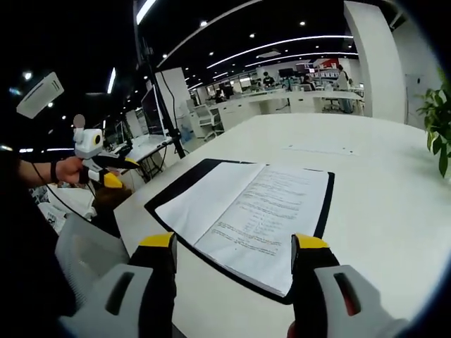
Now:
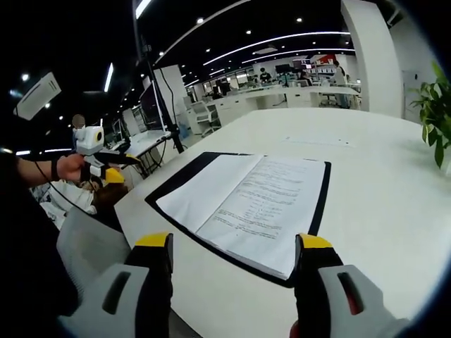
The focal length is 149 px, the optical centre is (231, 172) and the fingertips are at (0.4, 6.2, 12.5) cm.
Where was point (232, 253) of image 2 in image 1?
[230, 269]
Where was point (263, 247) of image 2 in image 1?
[262, 263]
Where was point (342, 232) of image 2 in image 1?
[345, 244]
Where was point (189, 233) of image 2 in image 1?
[187, 245]
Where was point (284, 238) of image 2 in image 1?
[283, 255]
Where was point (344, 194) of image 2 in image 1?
[348, 207]
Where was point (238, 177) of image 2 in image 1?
[239, 187]
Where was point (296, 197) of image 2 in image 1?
[298, 211]
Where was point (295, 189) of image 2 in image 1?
[297, 201]
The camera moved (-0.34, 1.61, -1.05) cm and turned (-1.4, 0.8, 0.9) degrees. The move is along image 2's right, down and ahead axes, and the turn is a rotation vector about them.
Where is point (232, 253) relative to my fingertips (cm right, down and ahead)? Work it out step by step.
In image 1: (230, 269)
Lens distortion: too large to triangulate
Depth ≈ 20.7 cm
Right of the camera ≈ 0.2 cm
Down from the camera ≈ 12.7 cm
From the fingertips = (right, down, depth) − fingertips = (0.2, 12.7, 20.7) − (0.4, 6.2, 12.5) = (-0.2, 6.5, 8.2) cm
Between the fingers? no
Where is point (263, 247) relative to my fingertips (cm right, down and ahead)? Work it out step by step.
In image 1: (262, 263)
Lens distortion: too large to triangulate
Depth ≈ 19.9 cm
Right of the camera ≈ 4.9 cm
Down from the camera ≈ 11.3 cm
From the fingertips = (right, down, depth) − fingertips = (4.9, 11.3, 19.9) − (0.4, 6.2, 12.5) = (4.5, 5.1, 7.4) cm
Between the fingers? no
